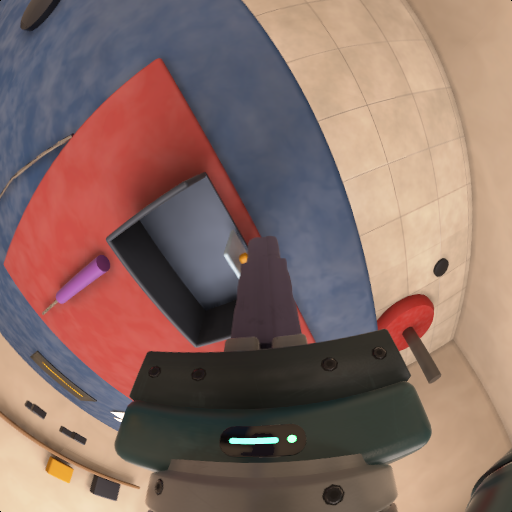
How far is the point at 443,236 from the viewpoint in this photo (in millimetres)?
1012

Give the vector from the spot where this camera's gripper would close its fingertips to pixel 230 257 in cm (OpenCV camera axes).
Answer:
(-2.5, 0.8, -0.5)

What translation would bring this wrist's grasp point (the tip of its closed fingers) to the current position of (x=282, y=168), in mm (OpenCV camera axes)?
(18, -74, 21)

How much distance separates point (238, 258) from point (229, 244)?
0.014 meters

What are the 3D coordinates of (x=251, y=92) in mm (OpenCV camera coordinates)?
(-4, -145, 156)

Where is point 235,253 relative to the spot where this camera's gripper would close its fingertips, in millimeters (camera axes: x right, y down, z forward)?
(-23, 5, 10)

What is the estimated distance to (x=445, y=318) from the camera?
4.473ft

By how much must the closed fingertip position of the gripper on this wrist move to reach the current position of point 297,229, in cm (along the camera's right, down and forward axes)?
(3.6, -2.0, 4.9)

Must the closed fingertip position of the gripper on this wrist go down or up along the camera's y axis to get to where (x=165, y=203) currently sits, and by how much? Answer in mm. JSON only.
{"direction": "up", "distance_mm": 43}

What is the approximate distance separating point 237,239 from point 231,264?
1.67 inches

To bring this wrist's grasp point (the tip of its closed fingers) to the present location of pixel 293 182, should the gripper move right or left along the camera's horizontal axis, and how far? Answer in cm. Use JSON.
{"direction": "right", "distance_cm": 2.9}

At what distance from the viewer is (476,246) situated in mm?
971

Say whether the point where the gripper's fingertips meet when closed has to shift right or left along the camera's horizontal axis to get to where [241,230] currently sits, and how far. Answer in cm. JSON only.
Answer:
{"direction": "left", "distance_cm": 2.0}

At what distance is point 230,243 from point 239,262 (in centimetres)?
1.7

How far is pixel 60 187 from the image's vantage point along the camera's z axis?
0.596 ft

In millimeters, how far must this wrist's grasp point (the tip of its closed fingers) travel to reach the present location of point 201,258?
82

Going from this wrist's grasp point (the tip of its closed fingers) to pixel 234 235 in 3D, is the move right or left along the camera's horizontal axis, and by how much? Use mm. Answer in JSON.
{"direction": "left", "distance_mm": 26}

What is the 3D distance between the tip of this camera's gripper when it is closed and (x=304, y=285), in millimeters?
105

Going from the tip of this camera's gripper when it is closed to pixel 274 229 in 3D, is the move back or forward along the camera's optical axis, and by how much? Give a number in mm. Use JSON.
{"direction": "forward", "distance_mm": 50}

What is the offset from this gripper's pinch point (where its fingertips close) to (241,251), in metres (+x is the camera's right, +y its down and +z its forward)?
(-0.019, 0.003, 0.029)
